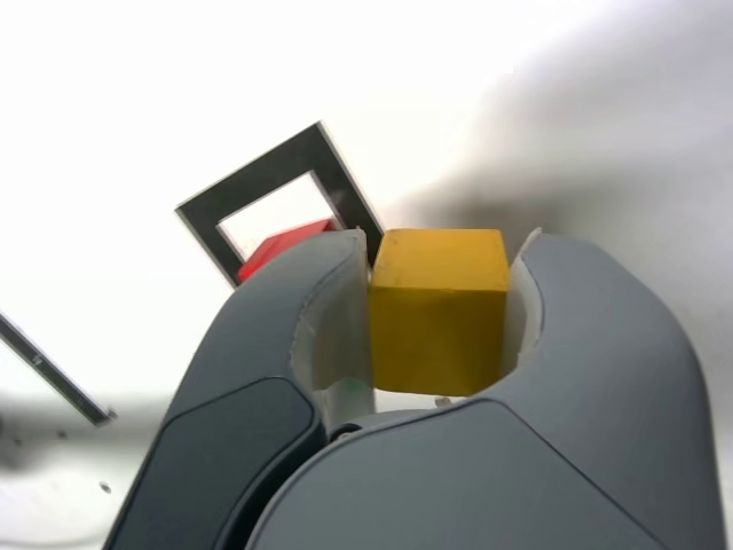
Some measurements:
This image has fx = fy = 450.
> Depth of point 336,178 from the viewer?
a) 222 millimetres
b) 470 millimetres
a
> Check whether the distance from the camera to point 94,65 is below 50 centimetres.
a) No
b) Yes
b
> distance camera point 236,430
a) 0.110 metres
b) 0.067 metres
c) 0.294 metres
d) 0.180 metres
b
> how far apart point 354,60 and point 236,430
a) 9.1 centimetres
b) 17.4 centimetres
b
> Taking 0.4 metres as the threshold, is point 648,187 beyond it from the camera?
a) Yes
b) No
b
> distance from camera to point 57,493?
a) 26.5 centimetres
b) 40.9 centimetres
b
